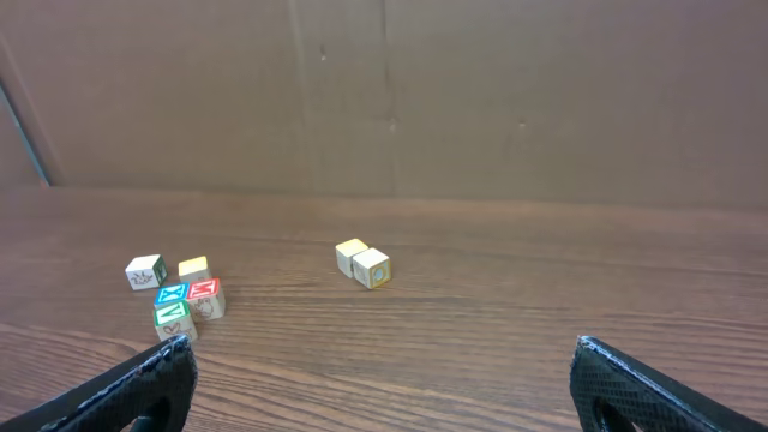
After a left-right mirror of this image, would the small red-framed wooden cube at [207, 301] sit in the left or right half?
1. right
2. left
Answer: 1
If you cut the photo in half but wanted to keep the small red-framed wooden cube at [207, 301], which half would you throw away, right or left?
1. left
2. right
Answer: 2
